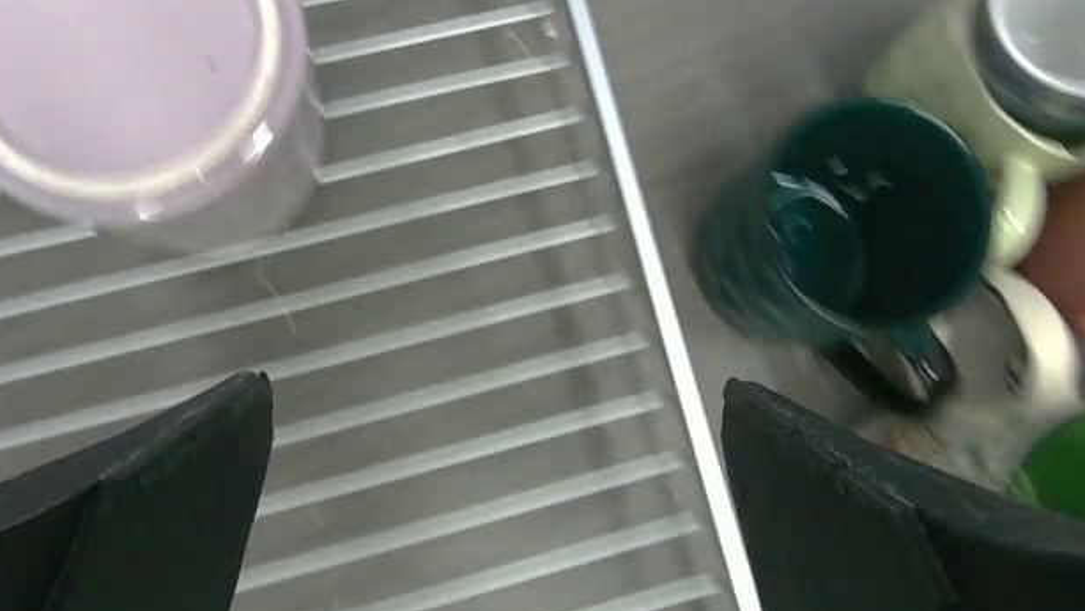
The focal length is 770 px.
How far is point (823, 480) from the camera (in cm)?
10.1
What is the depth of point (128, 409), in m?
0.321
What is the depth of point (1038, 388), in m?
0.256
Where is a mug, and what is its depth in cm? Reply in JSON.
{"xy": [838, 250], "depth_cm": 34.7}
